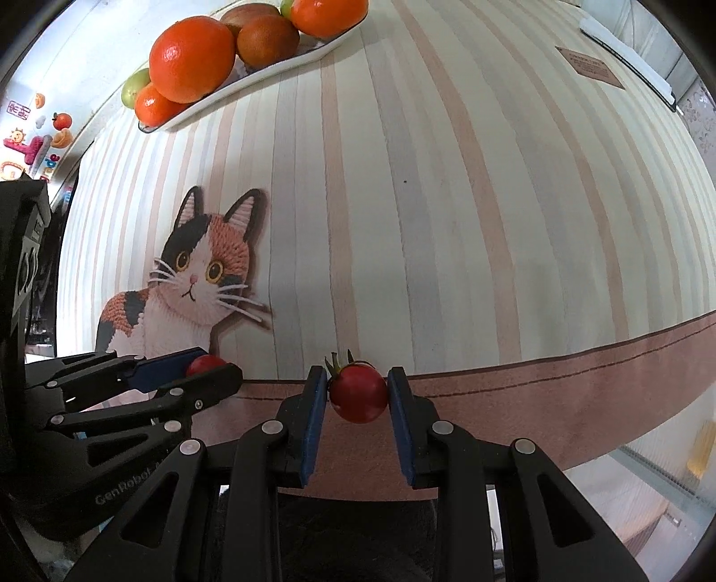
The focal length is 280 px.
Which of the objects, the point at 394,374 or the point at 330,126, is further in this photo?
the point at 330,126

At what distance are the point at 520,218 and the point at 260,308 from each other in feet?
0.53

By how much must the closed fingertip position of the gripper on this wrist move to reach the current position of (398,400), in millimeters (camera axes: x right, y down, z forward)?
(14, -4, -39)

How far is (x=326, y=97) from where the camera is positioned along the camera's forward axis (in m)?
0.17

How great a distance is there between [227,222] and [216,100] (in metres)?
0.14

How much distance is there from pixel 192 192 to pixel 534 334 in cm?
26.2

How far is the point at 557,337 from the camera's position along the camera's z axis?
121mm

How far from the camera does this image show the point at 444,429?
0.232 feet

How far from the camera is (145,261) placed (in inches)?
7.72

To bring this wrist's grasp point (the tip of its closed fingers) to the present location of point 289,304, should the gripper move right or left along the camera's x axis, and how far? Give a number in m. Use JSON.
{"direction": "left", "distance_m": 0.039}

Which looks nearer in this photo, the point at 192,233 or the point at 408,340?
the point at 408,340

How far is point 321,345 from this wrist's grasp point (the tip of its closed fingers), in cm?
3.3

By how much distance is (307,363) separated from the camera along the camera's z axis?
0.499 ft

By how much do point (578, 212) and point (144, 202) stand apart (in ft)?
1.20

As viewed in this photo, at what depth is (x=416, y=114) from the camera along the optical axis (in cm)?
14.8

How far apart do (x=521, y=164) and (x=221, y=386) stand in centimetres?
22.1

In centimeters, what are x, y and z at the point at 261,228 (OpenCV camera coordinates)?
(-6.1, -4.8, 16.6)

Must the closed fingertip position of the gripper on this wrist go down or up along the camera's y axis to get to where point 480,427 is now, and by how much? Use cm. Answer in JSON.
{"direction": "down", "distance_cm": 3.0}

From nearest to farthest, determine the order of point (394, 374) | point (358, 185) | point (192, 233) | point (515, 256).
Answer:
point (394, 374)
point (515, 256)
point (358, 185)
point (192, 233)

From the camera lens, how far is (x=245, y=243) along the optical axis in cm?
16.8

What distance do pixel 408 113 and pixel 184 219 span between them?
187mm

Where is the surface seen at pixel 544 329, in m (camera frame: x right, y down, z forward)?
(0.102, 0.014, 0.124)

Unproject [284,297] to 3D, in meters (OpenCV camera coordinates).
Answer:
(-0.042, -0.004, 0.158)

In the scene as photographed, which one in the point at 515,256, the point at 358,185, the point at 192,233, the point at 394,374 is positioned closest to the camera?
the point at 394,374

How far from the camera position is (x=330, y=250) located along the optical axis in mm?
154

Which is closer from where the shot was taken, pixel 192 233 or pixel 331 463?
pixel 331 463

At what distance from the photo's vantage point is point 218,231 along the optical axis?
0.574 feet
